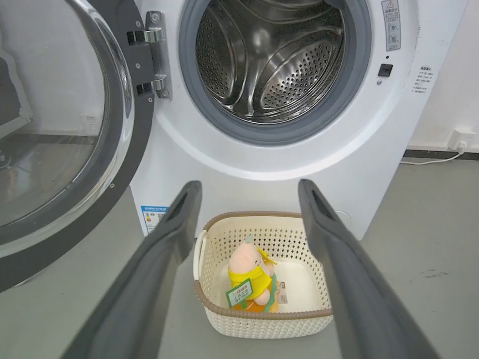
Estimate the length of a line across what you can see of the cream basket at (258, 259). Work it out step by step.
Real span ≈ 25.5 cm
Edge pixels: (254, 212), (267, 338)
Span in the image = √((267 − 254)² + (338 − 212)²) = 127 px
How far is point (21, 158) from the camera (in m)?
0.280
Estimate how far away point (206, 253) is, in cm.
53.1
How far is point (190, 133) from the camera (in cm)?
50.5
